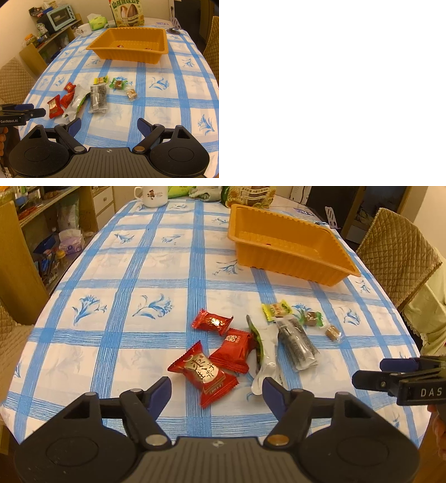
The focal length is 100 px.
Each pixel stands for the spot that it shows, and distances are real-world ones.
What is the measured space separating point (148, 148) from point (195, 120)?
20.8 cm

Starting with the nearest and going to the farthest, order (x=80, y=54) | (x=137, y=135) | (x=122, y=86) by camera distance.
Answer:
(x=137, y=135)
(x=122, y=86)
(x=80, y=54)

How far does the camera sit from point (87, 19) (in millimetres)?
1193

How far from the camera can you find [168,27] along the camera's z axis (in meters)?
0.451

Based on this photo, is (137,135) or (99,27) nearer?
(137,135)

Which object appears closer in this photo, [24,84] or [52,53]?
[24,84]

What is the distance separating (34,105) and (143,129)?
16.26 inches

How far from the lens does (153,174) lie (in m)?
0.035

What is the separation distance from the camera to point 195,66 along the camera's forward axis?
0.254m

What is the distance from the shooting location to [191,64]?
26.3 centimetres

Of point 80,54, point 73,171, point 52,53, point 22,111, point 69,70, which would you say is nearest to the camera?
point 73,171

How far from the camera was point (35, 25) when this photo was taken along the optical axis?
85.2 centimetres

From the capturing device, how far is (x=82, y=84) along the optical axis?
0.323m

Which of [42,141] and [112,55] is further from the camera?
[112,55]

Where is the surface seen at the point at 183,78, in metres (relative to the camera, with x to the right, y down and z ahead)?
(0.218, -0.049, 0.242)

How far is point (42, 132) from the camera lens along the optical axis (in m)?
0.068

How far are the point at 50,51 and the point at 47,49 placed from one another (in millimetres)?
62

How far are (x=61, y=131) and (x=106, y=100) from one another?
6.88 inches

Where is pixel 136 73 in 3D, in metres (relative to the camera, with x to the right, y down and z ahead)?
(0.081, -0.066, 0.297)

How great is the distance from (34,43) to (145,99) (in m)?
1.276

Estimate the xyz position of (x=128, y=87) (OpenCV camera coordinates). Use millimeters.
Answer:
(50, -19, 271)

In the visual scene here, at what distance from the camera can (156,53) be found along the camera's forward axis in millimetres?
253

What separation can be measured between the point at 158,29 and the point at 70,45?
0.530 meters
